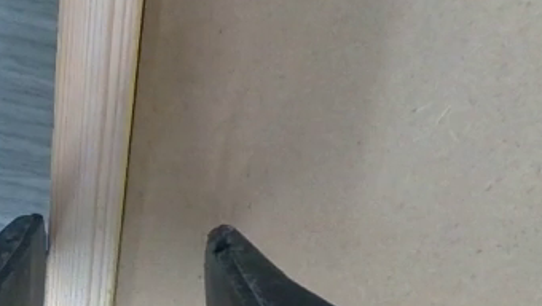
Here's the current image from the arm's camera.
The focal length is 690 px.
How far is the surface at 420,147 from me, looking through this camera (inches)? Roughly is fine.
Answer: 6in
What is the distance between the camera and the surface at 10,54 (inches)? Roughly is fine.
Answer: 6in
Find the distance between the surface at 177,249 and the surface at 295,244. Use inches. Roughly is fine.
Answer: 1in
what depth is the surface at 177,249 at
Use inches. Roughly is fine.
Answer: 7in
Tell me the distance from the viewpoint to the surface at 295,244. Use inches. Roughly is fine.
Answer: 7in
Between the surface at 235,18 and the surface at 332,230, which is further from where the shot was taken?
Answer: the surface at 332,230
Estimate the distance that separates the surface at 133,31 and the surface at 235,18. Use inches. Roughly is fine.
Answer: 1in
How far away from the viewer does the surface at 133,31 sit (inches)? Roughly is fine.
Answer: 5in
